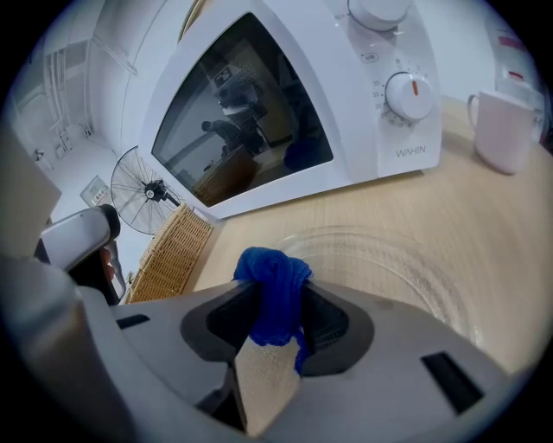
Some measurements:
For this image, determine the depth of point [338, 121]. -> 95 millimeters.
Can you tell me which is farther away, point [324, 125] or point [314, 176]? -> Point [314, 176].
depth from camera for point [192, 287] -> 217 millimeters.
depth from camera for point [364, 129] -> 91 millimeters.
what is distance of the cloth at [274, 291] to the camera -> 101 millimeters.
